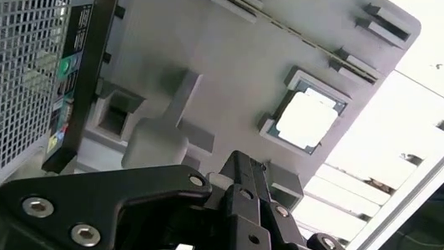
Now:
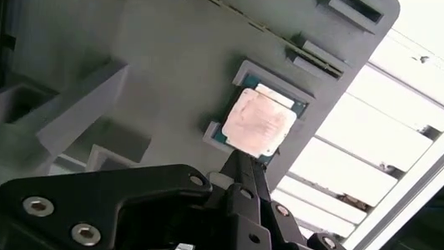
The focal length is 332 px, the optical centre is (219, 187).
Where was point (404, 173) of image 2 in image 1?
[421, 160]
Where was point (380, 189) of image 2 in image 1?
[402, 174]
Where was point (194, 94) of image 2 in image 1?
[254, 97]
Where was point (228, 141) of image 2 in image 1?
[280, 135]
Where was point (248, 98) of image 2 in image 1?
[299, 99]
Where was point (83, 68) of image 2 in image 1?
[165, 77]
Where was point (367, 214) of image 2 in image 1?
[390, 196]
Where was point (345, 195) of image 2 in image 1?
[372, 179]
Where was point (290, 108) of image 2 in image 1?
[333, 107]
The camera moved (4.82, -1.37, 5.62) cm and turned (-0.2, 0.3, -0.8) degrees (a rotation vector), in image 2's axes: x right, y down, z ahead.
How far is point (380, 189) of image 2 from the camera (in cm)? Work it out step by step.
In image 1: (402, 174)
Lens distortion: small
With the camera's turn undone = (402, 174) rotated by (0.2, -0.3, 0.8) degrees = (400, 175)
Shift in x = 400 - 380 = 20 px
Pixels from centre = 400 - 219 = 181 px
Depth = (focal length · move right - pixels from centre · move ahead) / shift = (332 · 4.82 - 181 · 5.62) / 20 = (1600.24 - 1017.22) / 20 = 583.02 / 20 = 29.2 cm
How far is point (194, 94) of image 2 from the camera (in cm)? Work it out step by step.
In image 1: (254, 97)
Lens distortion: small
With the camera's turn undone = (254, 97) rotated by (0.2, -0.3, 0.8) degrees = (254, 96)
Shift in x = 254 - 194 = 60 px
Pixels from centre = 254 - 219 = 35 px
Depth = (focal length · move right - pixels from centre · move ahead) / shift = (332 · 4.82 - 35 · 5.62) / 60 = (1600.24 - 196.7) / 60 = 1403.54 / 60 = 23.4 cm
